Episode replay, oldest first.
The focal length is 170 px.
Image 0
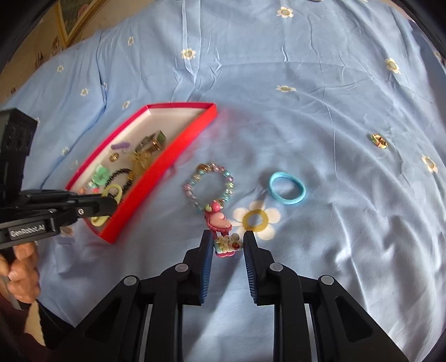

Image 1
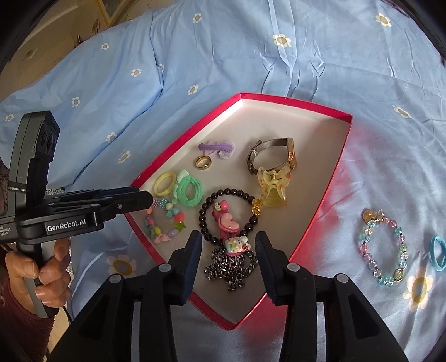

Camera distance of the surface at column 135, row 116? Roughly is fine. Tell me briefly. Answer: Around 22 inches.
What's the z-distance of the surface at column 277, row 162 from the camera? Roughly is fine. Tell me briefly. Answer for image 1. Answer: Looks like 8 inches.
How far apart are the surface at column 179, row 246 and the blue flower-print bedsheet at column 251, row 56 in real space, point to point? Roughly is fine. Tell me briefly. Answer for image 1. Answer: Somewhere around 19 inches.
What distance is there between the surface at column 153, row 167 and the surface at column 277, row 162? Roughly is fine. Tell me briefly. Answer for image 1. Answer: My estimate is 7 inches.
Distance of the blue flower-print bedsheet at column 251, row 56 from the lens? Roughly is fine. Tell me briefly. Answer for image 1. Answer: 14 inches from the camera.
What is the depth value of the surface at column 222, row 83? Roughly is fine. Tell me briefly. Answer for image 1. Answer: Estimated at 17 inches.
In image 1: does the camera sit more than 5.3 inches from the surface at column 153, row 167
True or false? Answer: true
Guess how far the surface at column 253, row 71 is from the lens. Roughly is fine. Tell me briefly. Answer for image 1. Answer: It's 15 inches away.
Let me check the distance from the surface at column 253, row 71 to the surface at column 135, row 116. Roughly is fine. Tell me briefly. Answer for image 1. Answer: I get 18 inches.
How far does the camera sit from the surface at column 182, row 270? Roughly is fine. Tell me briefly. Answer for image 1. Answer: Depth: 3 inches.
